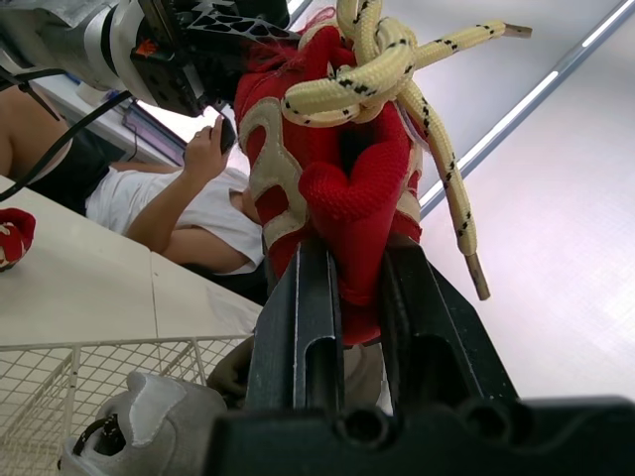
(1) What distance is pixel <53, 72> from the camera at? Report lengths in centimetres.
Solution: 28.8cm
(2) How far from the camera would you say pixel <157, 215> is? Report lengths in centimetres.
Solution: 90.4cm
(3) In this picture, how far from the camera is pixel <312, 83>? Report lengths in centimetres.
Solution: 6.3cm
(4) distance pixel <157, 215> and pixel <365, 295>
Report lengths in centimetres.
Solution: 90.9cm
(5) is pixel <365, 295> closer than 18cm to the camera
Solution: yes
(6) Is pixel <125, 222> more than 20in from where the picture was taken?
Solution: yes
